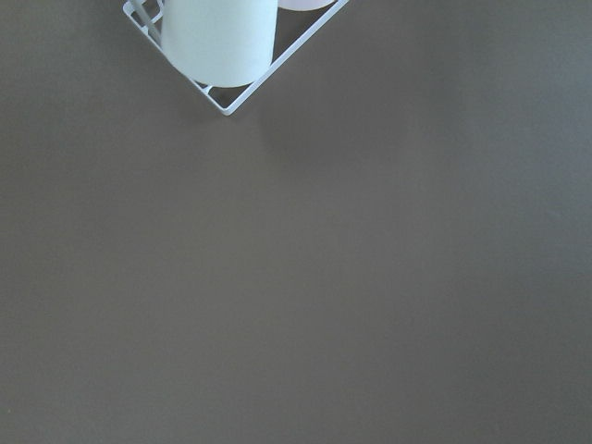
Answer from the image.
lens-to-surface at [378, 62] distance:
38.8 cm
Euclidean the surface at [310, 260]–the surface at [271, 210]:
5.6 cm
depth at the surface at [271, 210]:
37.9 cm
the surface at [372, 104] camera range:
38.5 cm
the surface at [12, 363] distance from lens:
37.1 cm
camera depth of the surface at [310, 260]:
37.6 cm
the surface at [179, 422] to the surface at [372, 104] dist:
32.4 cm
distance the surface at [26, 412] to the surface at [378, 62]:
43.5 cm
